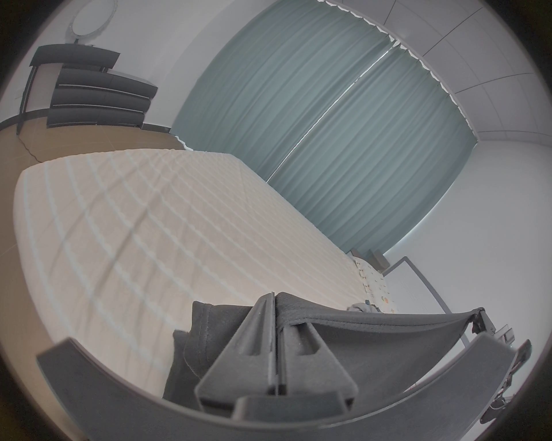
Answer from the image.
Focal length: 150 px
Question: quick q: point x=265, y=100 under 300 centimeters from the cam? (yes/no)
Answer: yes

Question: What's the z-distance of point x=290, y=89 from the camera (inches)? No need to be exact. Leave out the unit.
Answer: 50

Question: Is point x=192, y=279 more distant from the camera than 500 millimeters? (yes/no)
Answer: no

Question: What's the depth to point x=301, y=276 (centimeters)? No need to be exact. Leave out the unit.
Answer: 61

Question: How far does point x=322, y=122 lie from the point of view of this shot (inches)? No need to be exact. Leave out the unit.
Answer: 53

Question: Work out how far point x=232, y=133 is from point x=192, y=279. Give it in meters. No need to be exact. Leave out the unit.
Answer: 1.75

